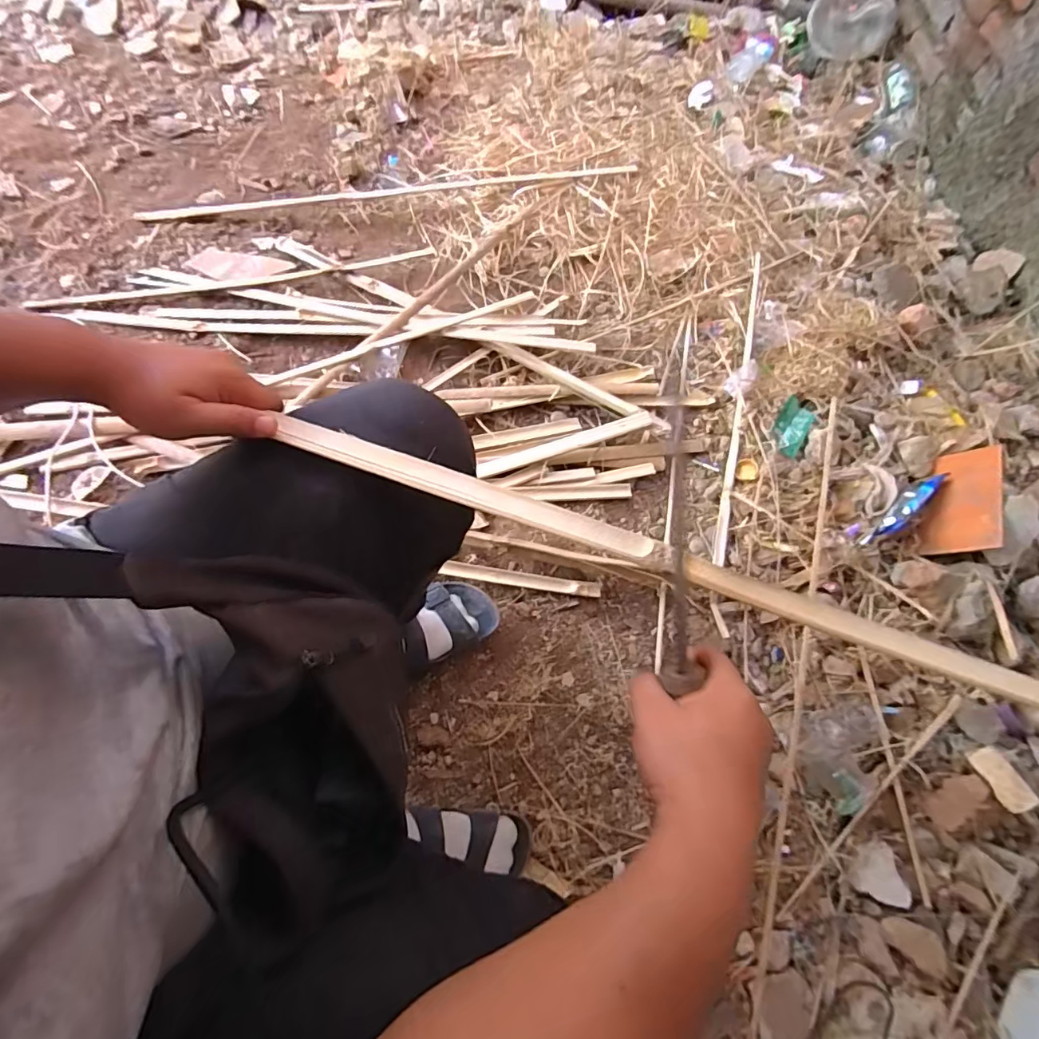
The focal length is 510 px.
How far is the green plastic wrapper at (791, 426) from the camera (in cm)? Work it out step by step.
Edges: (805, 401), (780, 454)
Real size ≈ 10.4 cm
Size in pixels = √((805 - 780)² + (454 - 401)²) = 59 px
Distance = focal length · real size / size in pixels = 510 · 10.4 / 59 = 89.9 cm
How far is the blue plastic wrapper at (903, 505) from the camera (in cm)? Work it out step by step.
Edges: (936, 474), (869, 545)
Real size ≈ 16.0 cm
Size in pixels = √((936 - 869)² + (545 - 474)²) = 98 px
Distance = focal length · real size / size in pixels = 510 · 16.0 / 98 = 83.3 cm
